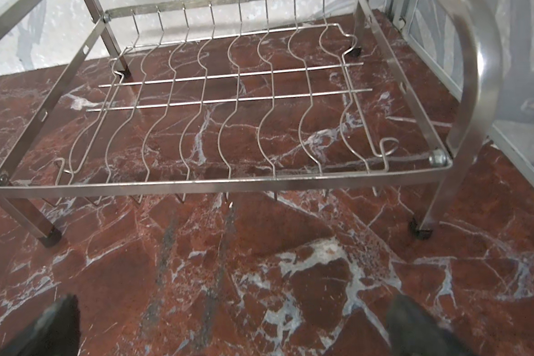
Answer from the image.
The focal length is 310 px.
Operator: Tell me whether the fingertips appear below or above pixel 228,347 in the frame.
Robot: above
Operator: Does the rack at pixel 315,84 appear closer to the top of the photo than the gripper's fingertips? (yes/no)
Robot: yes
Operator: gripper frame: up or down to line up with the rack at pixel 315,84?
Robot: down
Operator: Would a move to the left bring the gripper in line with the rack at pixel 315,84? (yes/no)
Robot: no
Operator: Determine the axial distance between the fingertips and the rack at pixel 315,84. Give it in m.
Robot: ~0.288m
